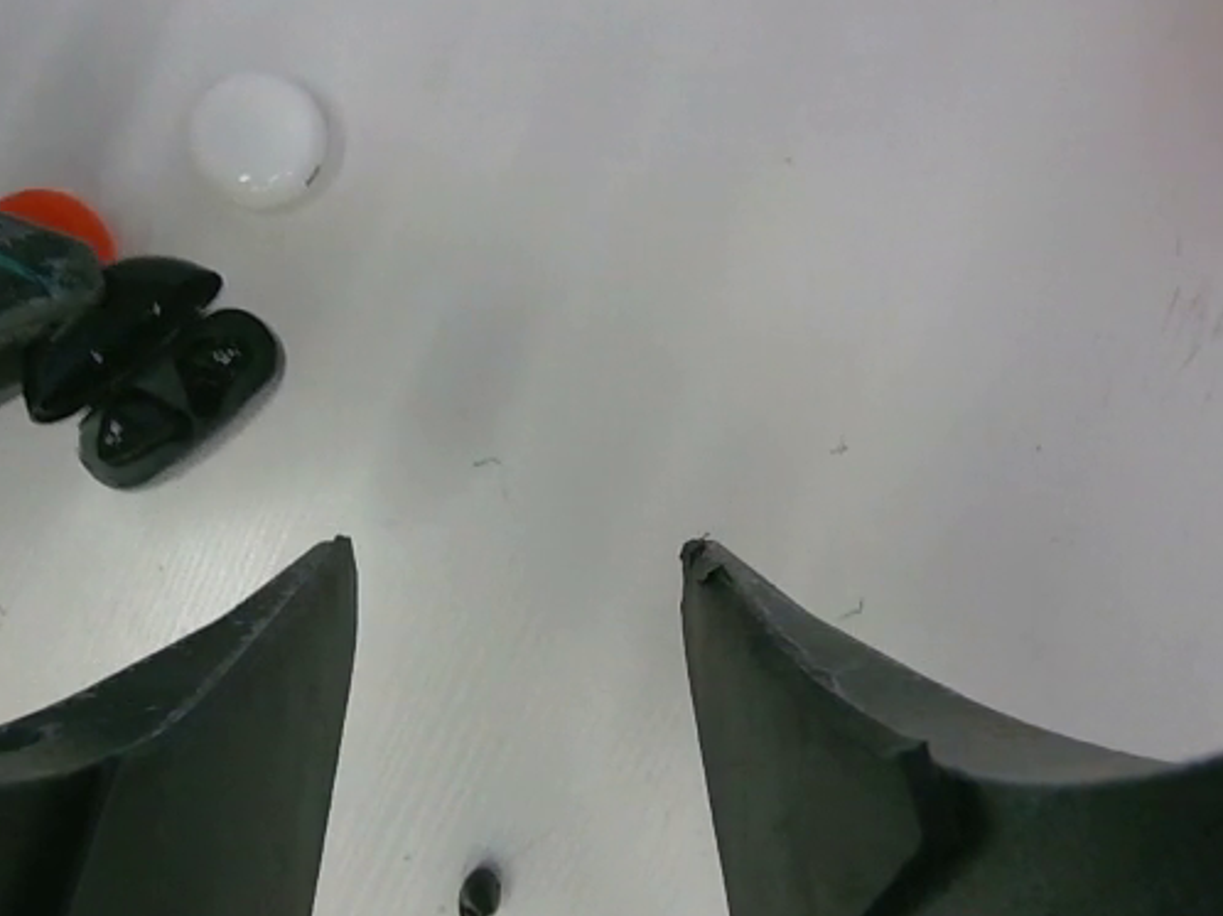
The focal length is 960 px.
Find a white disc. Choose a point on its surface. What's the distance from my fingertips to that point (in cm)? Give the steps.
Where the fingertips would meet: at (518, 559), depth: about 14.9 cm
White disc: at (259, 138), depth: about 33.3 cm
Ahead = object depth - fingertip depth = 33.3 - 14.9 = 18.4 cm
Right of the fingertips: about -9.3 cm
Down from the fingertips: about -12.5 cm
Distance = sqrt(ahead^2 + right^2 + down^2) = sqrt(18.4^2 + (-9.3)^2 + (-12.5)^2) = 24.1 cm
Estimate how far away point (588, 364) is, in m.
0.342
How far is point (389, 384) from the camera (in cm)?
34.1
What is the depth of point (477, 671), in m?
0.330
